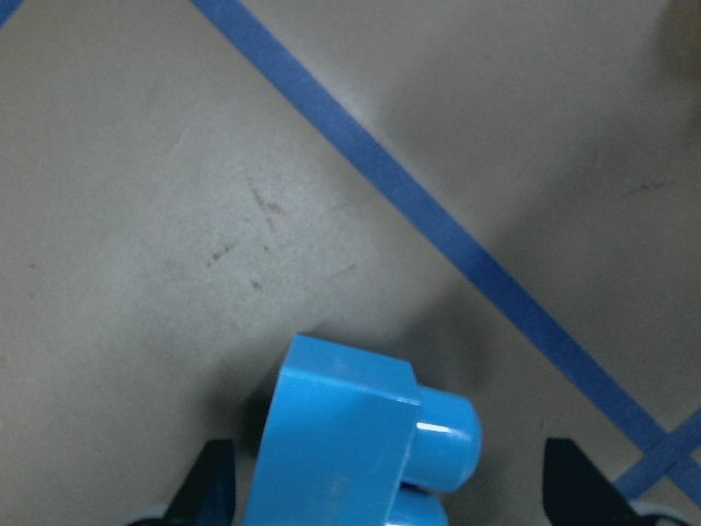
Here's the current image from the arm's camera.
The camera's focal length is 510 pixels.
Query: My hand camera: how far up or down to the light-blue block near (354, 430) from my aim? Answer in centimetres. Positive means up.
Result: 1.8
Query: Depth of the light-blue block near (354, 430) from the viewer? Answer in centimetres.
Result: 13.1
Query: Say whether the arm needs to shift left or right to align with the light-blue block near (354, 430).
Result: left
